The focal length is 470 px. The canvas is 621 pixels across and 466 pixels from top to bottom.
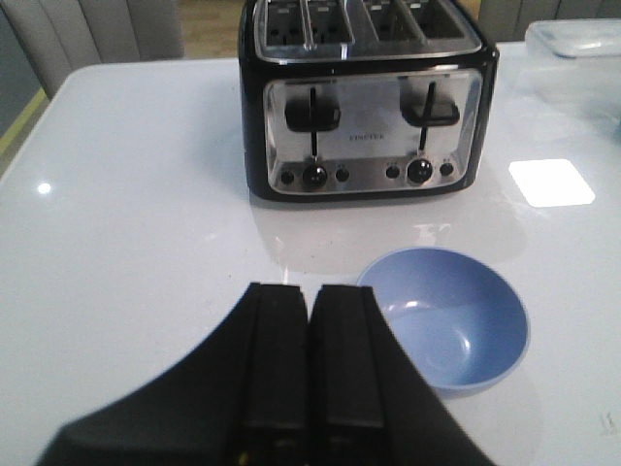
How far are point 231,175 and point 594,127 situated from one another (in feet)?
1.634

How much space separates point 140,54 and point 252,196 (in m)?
1.191

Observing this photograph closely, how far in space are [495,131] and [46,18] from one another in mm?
1202

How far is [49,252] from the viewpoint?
501 millimetres

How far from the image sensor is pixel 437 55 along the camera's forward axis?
444 millimetres

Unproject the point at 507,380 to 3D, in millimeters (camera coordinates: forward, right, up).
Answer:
(388, 159, -136)

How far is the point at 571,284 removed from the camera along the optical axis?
0.458 metres

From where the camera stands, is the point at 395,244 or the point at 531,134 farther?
the point at 531,134

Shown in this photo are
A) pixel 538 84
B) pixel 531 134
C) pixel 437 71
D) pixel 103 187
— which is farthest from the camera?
pixel 538 84

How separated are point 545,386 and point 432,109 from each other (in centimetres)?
26.2

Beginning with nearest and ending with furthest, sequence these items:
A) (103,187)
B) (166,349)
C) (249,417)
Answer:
(249,417)
(166,349)
(103,187)

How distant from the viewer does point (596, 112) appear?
690 mm

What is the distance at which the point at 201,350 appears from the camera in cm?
8.6

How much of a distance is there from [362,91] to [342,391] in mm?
405

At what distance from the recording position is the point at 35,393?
0.385m

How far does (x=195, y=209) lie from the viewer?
1.800 feet

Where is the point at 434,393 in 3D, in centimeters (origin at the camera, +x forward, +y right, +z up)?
(8.0, 2.0, -3.0)

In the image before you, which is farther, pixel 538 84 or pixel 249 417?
pixel 538 84

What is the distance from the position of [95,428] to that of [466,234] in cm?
48.8

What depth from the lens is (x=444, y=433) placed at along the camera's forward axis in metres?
0.071

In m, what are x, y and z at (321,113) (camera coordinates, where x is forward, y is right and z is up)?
(0.460, 0.010, 0.095)

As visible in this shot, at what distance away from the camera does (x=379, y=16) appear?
562mm

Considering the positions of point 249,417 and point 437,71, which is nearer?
point 249,417
